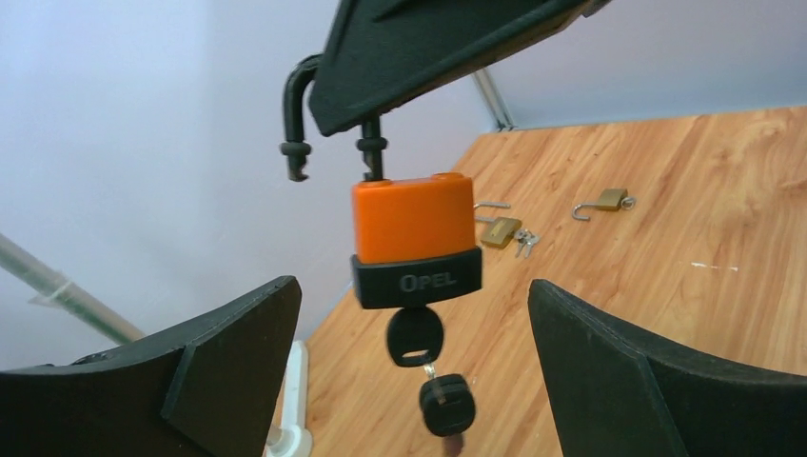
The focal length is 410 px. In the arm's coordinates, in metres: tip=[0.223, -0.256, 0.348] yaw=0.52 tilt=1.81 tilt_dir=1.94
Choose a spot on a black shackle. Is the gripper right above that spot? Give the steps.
Black shackle: pixel (289, 114)
Going straight down, the gripper lands at: (408, 283)
Error right in the image: about -0.002 m
Error up in the image: about 0.016 m
Image right, in the arm's axes = (cos(yaw), sin(yaw)) = (cos(0.52), sin(0.52)) = (0.868, 0.497)
Image up, in the arm's axes = (-sin(yaw), cos(yaw)) = (-0.497, 0.868)
Move = error right * image right + error up * image up = -0.002 * (0.868, 0.497) + 0.016 * (-0.497, 0.868) = (-0.010, 0.013) m
Goal = tip + move = (0.223, -0.256) + (-0.010, 0.013) = (0.213, -0.243) m
Length of the move = sqrt((-0.010)^2 + 0.013^2) = 0.016 m
Lined up (within 0.02 m)? 0.016 < 0.02, so yes
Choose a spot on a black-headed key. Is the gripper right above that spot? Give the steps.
Black-headed key: pixel (416, 335)
Going straight down, the gripper lands at: (408, 283)
Error right in the image: about -0.004 m
Error up in the image: about -0.013 m
Image right, in the arm's axes = (cos(yaw), sin(yaw)) = (cos(0.52), sin(0.52)) = (0.868, 0.497)
Image up, in the arm's axes = (-sin(yaw), cos(yaw)) = (-0.497, 0.868)
Move = error right * image right + error up * image up = -0.004 * (0.868, 0.497) + (-0.013) * (-0.497, 0.868) = (0.003, -0.013) m
Goal = tip + move = (0.223, -0.256) + (0.003, -0.013) = (0.226, -0.269) m
Length of the move = sqrt(0.003^2 + (-0.013)^2) = 0.013 m
Lined up (within 0.02 m)? 0.013 < 0.02, so yes
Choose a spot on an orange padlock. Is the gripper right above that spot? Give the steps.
Orange padlock: pixel (414, 224)
Going straight down, the gripper lands at: (408, 283)
Error right in the image: about 0.016 m
Error up in the image: about -0.001 m
Image right, in the arm's axes = (cos(yaw), sin(yaw)) = (cos(0.52), sin(0.52)) = (0.868, 0.497)
Image up, in the arm's axes = (-sin(yaw), cos(yaw)) = (-0.497, 0.868)
Move = error right * image right + error up * image up = 0.016 * (0.868, 0.497) + (-0.001) * (-0.497, 0.868) = (0.014, 0.007) m
Goal = tip + move = (0.223, -0.256) + (0.014, 0.007) = (0.237, -0.249) m
Length of the move = sqrt(0.014^2 + 0.007^2) = 0.016 m
Lined up (within 0.02 m)? 0.016 < 0.02, so yes
